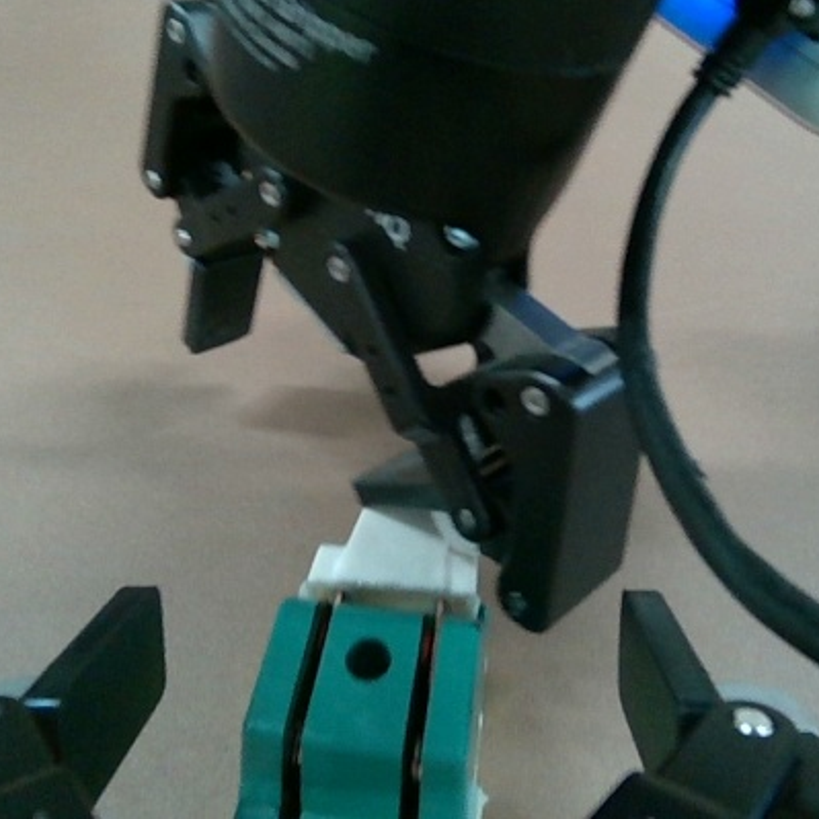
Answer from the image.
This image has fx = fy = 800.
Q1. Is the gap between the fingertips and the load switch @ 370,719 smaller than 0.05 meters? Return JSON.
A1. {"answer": true}

